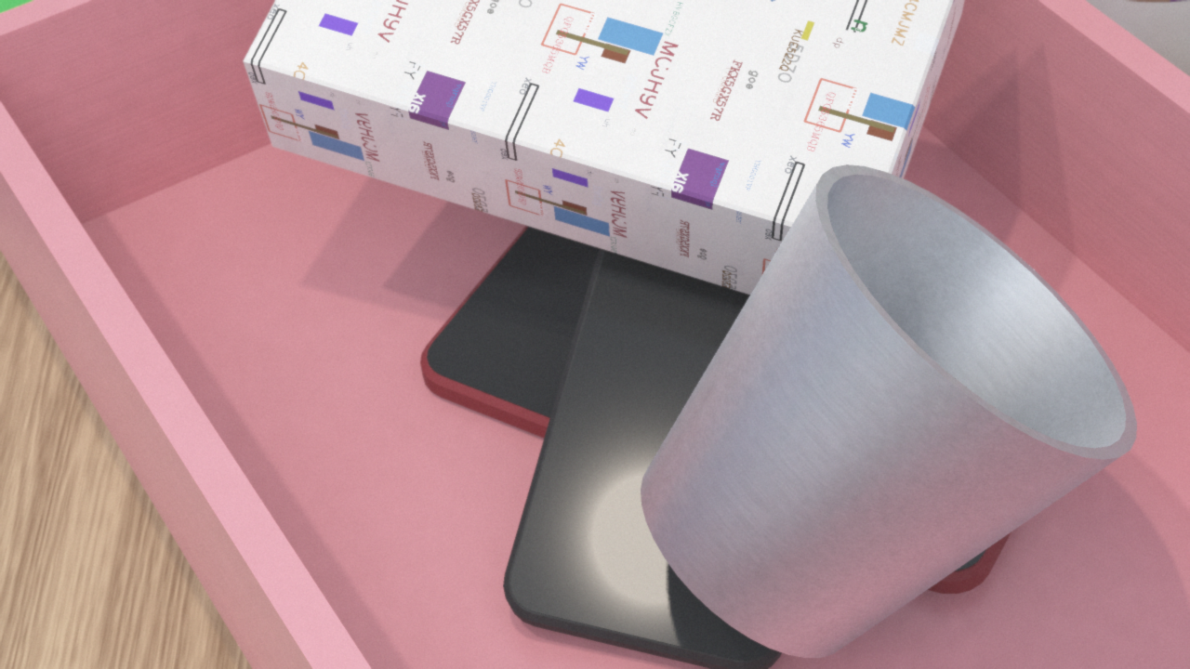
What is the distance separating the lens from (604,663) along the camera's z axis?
1.566 feet

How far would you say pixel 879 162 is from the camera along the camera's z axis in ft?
1.525

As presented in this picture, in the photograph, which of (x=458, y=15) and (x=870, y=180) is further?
(x=458, y=15)

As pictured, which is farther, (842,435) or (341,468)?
(341,468)

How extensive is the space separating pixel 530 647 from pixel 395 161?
0.408 ft

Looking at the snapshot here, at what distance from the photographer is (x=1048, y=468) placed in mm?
391

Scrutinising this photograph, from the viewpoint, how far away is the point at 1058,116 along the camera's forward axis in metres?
0.540

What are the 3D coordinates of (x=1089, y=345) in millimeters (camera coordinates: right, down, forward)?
(108, 2, 441)

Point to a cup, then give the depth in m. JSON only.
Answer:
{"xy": [867, 427], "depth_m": 0.391}

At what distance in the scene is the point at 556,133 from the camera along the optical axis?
47.2cm

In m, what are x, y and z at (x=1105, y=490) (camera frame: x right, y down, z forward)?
(0.127, 0.039, 0.504)

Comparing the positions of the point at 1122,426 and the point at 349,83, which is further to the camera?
the point at 349,83

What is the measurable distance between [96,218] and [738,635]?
24.6 centimetres

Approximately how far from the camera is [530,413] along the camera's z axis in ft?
1.716

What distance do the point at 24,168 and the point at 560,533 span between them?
0.163 metres

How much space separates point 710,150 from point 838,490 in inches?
4.02

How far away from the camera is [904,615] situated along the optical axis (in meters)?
0.481

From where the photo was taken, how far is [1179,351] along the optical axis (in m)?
0.534
